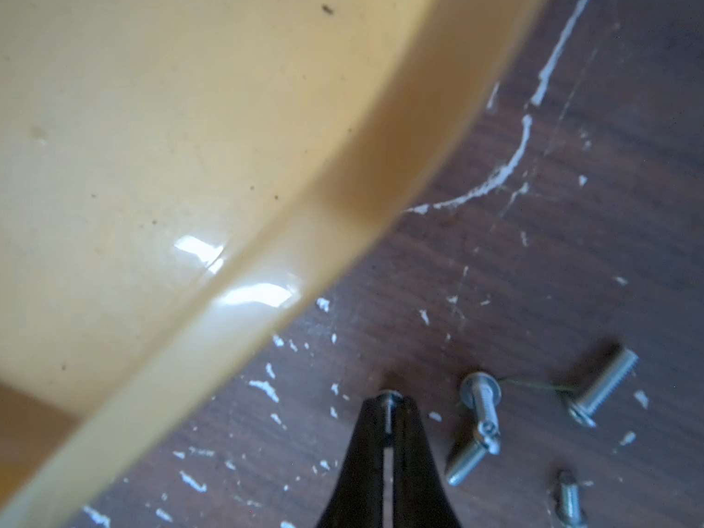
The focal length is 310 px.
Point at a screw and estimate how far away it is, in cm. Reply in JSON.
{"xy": [583, 403], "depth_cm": 8.7}
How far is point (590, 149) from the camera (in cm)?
7.8
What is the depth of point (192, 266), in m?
0.10
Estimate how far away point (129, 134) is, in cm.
8.8
